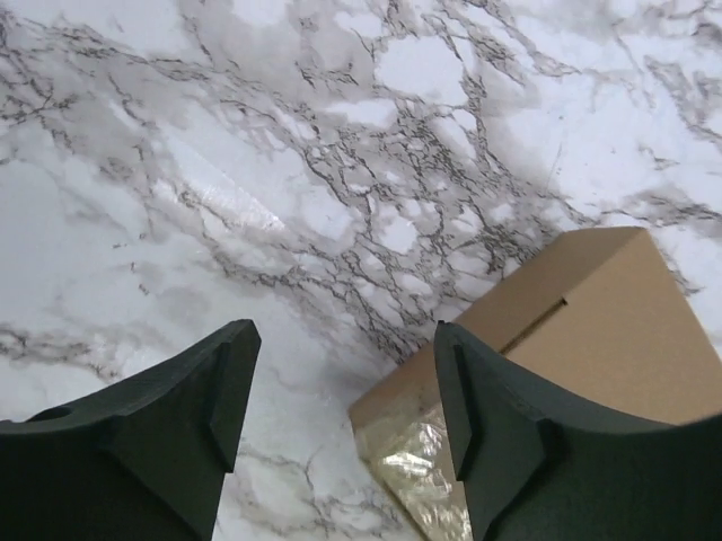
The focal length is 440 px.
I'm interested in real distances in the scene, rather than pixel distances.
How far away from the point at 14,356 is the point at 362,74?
0.787 feet

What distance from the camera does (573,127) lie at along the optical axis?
11.16 inches

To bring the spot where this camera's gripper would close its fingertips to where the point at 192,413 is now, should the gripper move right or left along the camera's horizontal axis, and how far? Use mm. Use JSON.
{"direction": "left", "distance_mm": 30}

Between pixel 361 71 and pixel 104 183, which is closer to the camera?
pixel 104 183

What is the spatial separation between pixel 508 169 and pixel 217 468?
0.238 m

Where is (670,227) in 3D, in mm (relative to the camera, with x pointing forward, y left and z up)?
(303, -212, 34)

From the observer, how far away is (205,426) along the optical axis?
10.2cm

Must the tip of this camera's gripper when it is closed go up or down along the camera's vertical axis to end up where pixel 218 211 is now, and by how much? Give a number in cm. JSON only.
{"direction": "up", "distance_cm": 5.4}

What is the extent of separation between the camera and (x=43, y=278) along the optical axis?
0.225 m

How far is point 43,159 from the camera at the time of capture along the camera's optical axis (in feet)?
0.730

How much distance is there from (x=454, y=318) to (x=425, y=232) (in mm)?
56

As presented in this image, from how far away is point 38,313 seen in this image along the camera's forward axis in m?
0.226

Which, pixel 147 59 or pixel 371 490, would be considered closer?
pixel 147 59

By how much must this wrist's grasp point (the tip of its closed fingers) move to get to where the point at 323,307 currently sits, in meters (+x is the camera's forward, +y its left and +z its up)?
(0.107, 0.017, 0.001)

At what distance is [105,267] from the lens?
23.1 centimetres

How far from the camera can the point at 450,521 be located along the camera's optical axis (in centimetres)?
21.0

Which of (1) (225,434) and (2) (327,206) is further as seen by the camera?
(2) (327,206)

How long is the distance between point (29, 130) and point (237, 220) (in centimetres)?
11.0

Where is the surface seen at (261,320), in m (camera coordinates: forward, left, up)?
(0.249, 0.058, -0.025)

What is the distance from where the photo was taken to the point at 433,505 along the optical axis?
208mm

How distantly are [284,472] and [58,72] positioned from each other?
246mm

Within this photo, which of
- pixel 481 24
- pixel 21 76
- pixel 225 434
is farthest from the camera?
pixel 481 24

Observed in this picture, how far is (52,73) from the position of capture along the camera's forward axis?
0.221 metres

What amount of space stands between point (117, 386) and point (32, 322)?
18.1cm

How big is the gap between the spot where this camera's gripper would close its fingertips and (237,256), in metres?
0.119

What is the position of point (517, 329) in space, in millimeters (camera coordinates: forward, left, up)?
(219, -76, -27)

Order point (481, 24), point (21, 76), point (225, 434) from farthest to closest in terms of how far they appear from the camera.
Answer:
point (481, 24)
point (21, 76)
point (225, 434)
